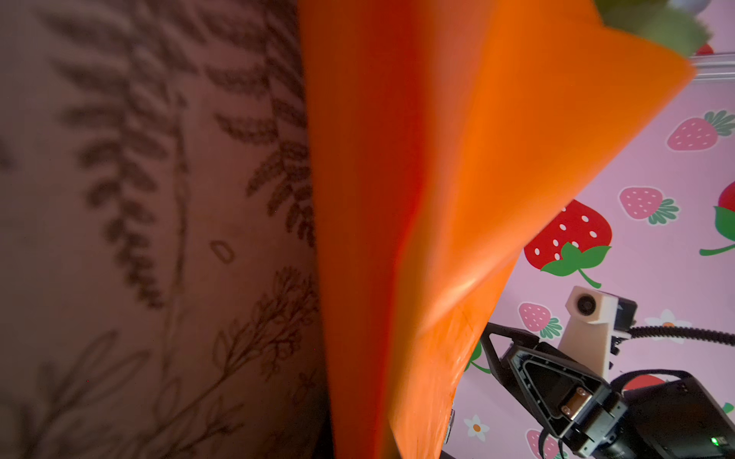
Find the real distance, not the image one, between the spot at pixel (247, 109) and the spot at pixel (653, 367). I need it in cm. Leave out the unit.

85

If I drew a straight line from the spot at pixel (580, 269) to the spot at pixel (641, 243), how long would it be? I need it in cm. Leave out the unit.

12

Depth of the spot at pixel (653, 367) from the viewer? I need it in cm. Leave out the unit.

53

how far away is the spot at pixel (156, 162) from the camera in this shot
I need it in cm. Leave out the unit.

3

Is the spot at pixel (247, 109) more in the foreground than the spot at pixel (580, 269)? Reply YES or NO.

YES

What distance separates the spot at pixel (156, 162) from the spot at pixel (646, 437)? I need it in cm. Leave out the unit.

42

